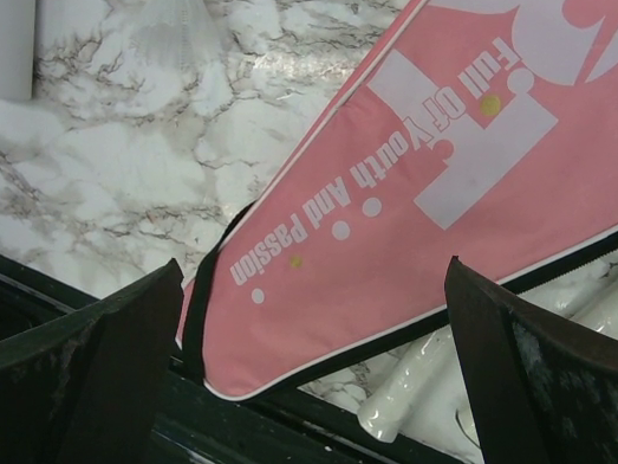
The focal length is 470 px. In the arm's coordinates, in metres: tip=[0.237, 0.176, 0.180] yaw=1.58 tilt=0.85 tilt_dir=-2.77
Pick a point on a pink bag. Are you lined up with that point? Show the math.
Pink bag: at (519, 131)
Where the gripper would land if it went straight down: (406, 225)
Gap right in the picture ≈ 0.060 m
Gap up in the picture ≈ 0.051 m
Picture right, in the arm's axes = (cos(yaw), sin(yaw)) = (cos(1.58), sin(1.58)) = (-0.009, 1.000)
Picture up, in the arm's axes = (-sin(yaw), cos(yaw)) = (-1.000, -0.009)
Move = gap right × picture right + gap up × picture up = 0.060 × (-0.009, 1.000) + 0.051 × (-1.000, -0.009) = (-0.052, 0.060) m
New position = tip + move = (0.237, 0.176) + (-0.052, 0.060) = (0.185, 0.236) m
Length of the move = √((-0.052)² + 0.060²) = 0.079 m
Lined up (within 0.02 m)? 0.079 ≥ 0.02, so no
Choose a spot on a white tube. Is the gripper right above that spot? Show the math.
White tube: at (384, 411)
Where the gripper would land if it went straight down: (406, 225)
Gap right in the picture ≈ -0.017 m
Gap up in the picture ≈ -0.124 m
Picture right, in the arm's axes = (cos(yaw), sin(yaw)) = (cos(1.58), sin(1.58)) = (-0.009, 1.000)
Picture up, in the arm's axes = (-sin(yaw), cos(yaw)) = (-1.000, -0.009)
Move = gap right × picture right + gap up × picture up = -0.017 × (-0.009, 1.000) + (-0.124) × (-1.000, -0.009) = (0.124, -0.016) m
New position = tip + move = (0.237, 0.176) + (0.124, -0.016) = (0.361, 0.160) m
Length of the move = √(0.124² + (-0.016)²) = 0.125 m
Lined up (within 0.02 m)? 0.125 ≥ 0.02, so no
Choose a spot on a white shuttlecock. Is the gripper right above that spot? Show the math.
White shuttlecock: at (175, 37)
Where the gripper would land if it went straight down: (406, 225)
Gap right in the picture ≈ -0.165 m
Gap up in the picture ≈ 0.127 m
Picture right, in the arm's axes = (cos(yaw), sin(yaw)) = (cos(1.58), sin(1.58)) = (-0.009, 1.000)
Picture up, in the arm's axes = (-sin(yaw), cos(yaw)) = (-1.000, -0.009)
Move = gap right × picture right + gap up × picture up = -0.165 × (-0.009, 1.000) + 0.127 × (-1.000, -0.009) = (-0.126, -0.166) m
New position = tip + move = (0.237, 0.176) + (-0.126, -0.166) = (0.111, 0.010) m
Length of the move = √((-0.126)² + (-0.166)²) = 0.208 m
Lined up (within 0.02 m)? 0.208 ≥ 0.02, so no
